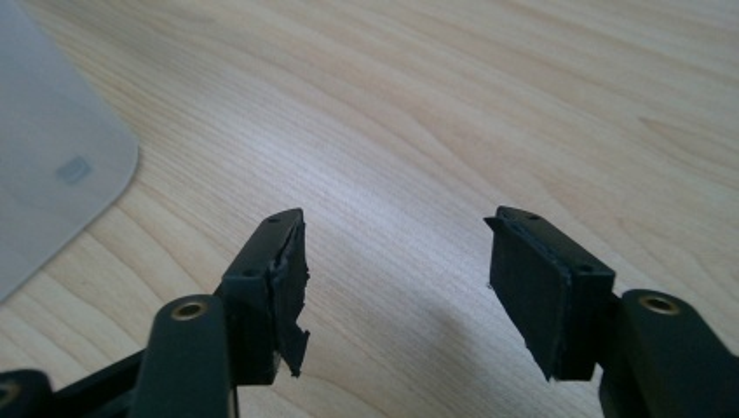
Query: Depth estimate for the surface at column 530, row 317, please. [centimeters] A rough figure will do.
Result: 8cm.
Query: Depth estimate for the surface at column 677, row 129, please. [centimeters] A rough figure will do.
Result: 16cm.
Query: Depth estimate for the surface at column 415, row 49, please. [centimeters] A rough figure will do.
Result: 19cm.
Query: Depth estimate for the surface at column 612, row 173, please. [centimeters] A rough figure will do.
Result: 15cm.
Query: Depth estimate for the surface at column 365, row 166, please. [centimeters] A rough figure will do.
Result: 16cm.
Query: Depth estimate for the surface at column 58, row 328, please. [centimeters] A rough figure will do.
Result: 13cm.
